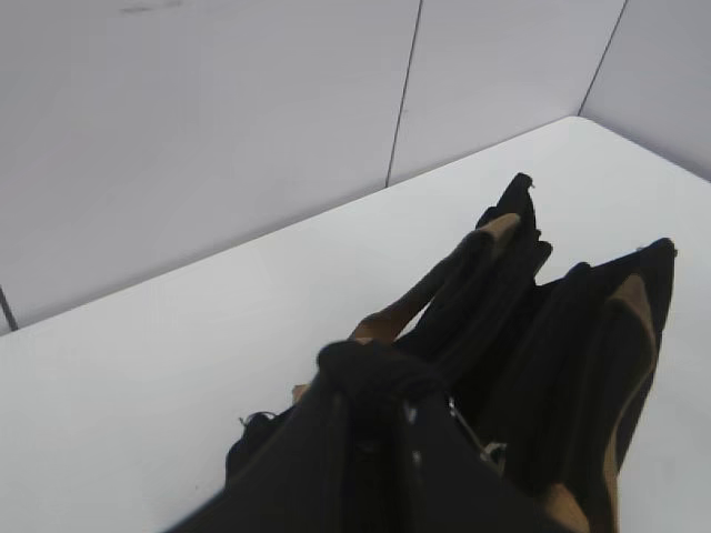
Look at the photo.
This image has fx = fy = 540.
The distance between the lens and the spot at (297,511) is 6.5 centimeters.
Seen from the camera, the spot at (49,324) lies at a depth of 41.6 centimeters.
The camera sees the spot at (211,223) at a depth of 48.5 centimeters.
